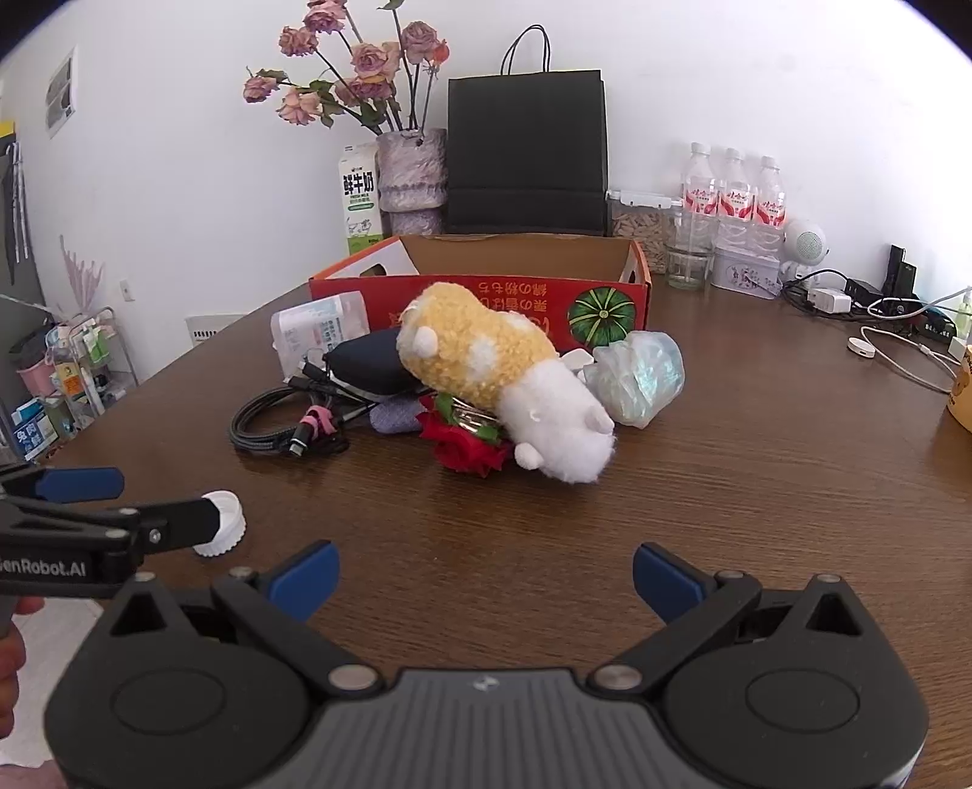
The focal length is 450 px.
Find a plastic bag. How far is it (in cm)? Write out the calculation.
Pixel: (636, 374)
Edge pixels: (614, 342), (664, 407)
Size in pixels = sqrt((664 - 614)**2 + (407 - 342)**2) = 82 px
Real size ~ 5.4 cm
Depth = focal length * real size / size in pixels = 450 * 5.4 / 82 = 29.6 cm
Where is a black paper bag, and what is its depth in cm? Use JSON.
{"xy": [528, 138], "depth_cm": 58.3}
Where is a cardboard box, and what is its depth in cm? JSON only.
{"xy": [585, 289], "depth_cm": 35.9}
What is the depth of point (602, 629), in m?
0.18
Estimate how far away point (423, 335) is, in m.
0.21
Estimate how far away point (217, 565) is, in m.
0.21
